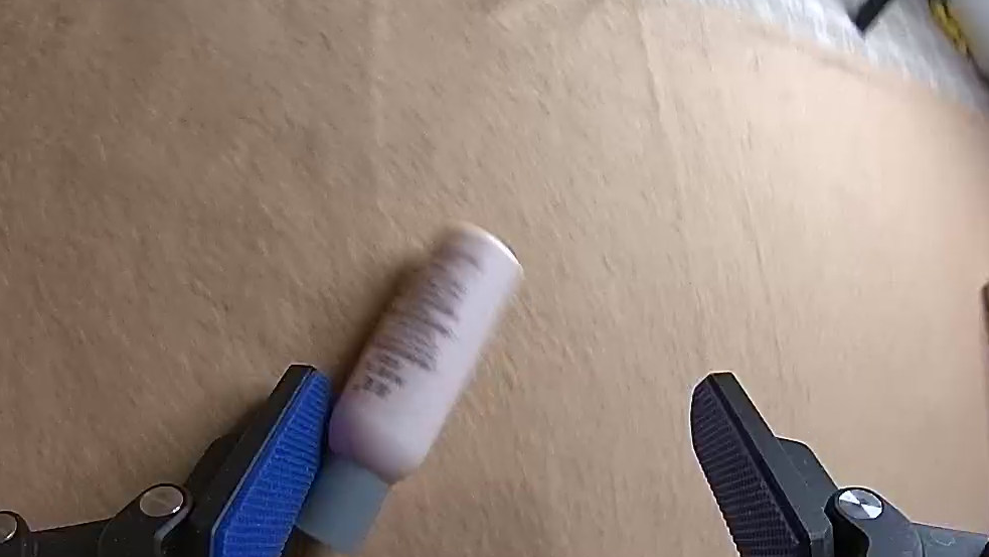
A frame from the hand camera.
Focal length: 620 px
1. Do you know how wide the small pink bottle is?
Somewhere near 0.020 metres.
